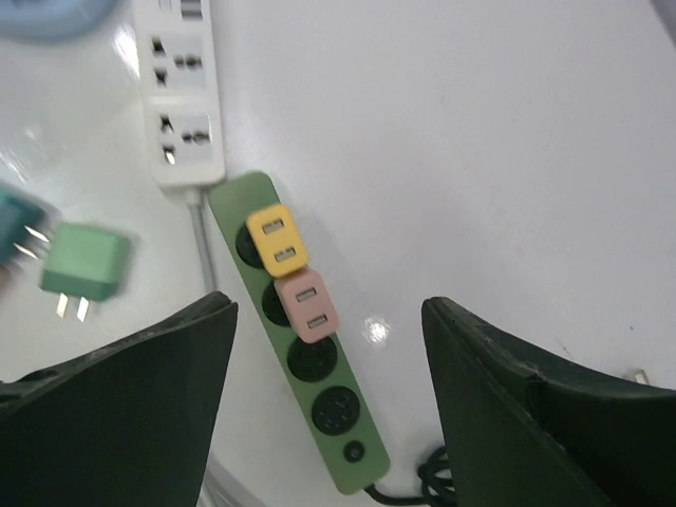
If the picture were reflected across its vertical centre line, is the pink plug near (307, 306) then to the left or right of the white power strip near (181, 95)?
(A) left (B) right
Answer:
A
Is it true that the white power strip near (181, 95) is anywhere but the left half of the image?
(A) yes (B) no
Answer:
B
